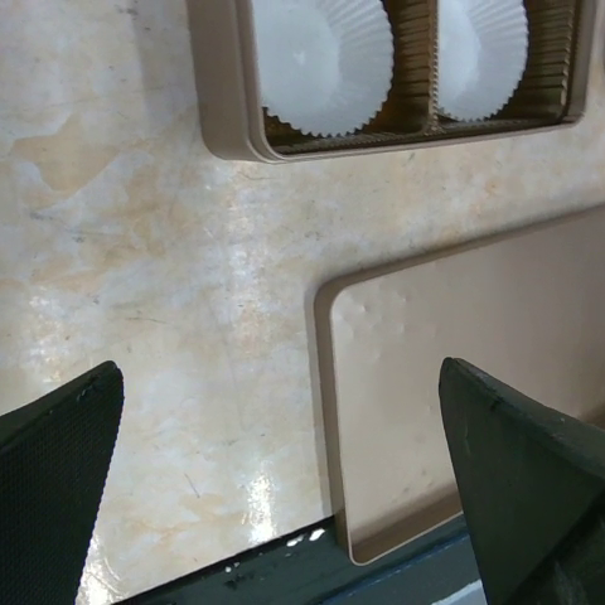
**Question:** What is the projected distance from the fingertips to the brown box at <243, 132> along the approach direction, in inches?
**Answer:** 4.5

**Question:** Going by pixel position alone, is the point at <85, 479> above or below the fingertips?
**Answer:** Below.

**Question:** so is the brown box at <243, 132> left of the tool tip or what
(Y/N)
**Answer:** Y.

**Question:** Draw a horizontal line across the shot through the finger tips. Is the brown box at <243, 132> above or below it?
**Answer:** Above.

